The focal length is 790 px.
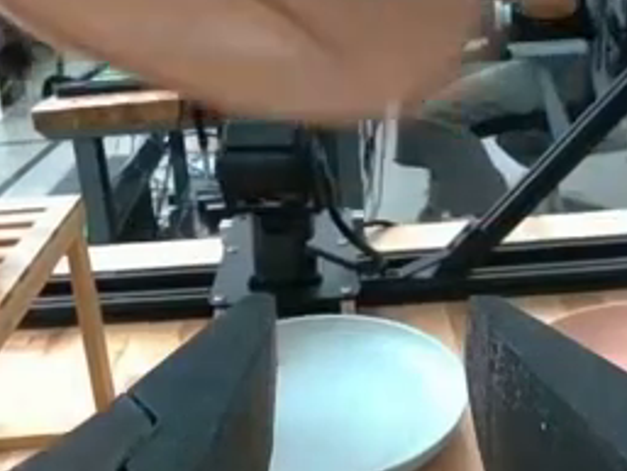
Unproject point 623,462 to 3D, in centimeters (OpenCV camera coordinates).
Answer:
(2.5, 1.8, 6.5)

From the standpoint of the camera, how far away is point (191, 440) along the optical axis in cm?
6.6

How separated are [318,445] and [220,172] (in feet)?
0.79

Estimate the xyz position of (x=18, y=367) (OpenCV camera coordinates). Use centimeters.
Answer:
(-23.4, 10.4, 63.0)

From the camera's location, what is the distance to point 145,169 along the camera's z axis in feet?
7.61

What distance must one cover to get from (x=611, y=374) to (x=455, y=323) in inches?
22.48

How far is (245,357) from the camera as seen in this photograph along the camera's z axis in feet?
0.27

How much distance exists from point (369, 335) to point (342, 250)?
0.417ft

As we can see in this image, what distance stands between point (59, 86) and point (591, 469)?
1.83 metres

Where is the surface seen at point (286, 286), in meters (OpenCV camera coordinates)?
(-0.023, 0.043, 0.674)

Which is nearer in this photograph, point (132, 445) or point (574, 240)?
point (132, 445)

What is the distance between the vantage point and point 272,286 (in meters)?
0.68

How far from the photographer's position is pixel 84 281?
50.8 cm

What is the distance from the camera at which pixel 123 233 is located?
6.743 feet

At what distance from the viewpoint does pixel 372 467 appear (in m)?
0.48

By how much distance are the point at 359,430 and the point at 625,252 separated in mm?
326

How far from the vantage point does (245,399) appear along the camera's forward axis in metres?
0.08

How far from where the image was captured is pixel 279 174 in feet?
2.09

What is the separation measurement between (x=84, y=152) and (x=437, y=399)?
1383 mm
